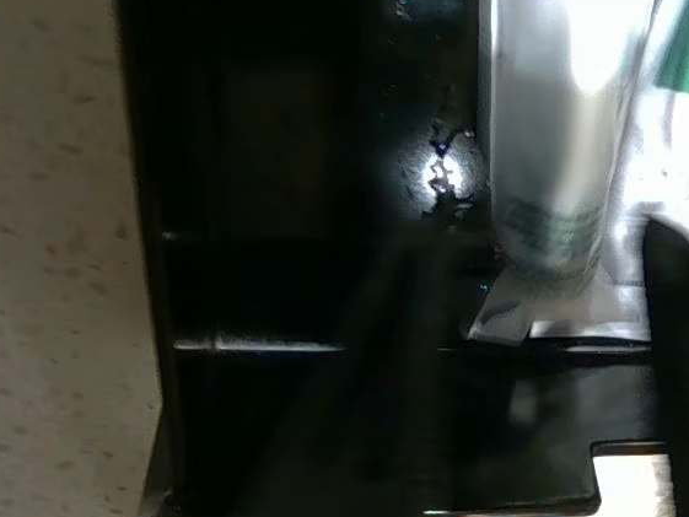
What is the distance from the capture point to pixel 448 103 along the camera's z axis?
0.146 metres

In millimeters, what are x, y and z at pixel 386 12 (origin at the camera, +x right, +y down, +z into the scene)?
(8, -42, 137)

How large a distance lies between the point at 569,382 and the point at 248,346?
2.67 inches

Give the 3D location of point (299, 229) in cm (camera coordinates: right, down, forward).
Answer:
(-0.8, -0.6, 16.0)

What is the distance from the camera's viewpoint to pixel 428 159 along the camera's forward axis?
0.152 metres

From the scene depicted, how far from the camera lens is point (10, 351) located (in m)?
0.178

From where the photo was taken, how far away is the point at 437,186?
0.508 ft

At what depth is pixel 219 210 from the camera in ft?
0.520

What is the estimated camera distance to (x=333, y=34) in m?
0.140

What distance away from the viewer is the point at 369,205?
0.158 meters

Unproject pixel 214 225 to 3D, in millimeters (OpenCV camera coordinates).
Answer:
(-24, -6, 160)

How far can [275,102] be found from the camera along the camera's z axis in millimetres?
147

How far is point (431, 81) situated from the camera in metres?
0.144
